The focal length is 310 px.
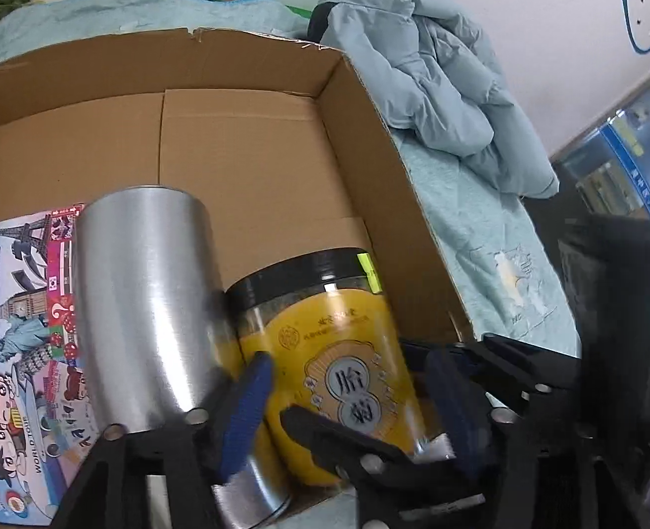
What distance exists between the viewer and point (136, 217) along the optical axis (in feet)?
0.379

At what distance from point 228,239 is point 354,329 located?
0.133 m

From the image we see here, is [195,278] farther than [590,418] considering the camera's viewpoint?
Yes

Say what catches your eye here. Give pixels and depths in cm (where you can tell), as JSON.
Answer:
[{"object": "pale blue jacket", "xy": [440, 93], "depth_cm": 34.7}, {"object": "yellow-labelled jar", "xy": [345, 328], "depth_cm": 13.1}, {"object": "colourful game box", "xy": [7, 328]}, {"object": "teal bed cover", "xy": [490, 253]}, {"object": "cardboard box", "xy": [250, 40], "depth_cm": 23.0}]

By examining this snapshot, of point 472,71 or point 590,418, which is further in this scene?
point 472,71

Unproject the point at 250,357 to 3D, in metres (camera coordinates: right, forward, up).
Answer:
(-0.035, 0.137, -0.043)

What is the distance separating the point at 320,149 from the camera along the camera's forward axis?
0.298m

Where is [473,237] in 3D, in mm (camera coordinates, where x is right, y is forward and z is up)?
(184, 349, 34)

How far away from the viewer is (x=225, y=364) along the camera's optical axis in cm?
12.3

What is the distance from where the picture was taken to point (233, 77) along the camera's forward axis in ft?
0.874

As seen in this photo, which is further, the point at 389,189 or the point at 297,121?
the point at 297,121

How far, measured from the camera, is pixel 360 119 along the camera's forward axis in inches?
10.34

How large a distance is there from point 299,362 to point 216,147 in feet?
0.685

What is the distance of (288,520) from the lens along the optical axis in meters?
0.155

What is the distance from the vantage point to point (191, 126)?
0.245 meters

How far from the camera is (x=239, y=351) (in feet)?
0.457

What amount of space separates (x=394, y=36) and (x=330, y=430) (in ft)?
1.404

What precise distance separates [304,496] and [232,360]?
0.242 ft
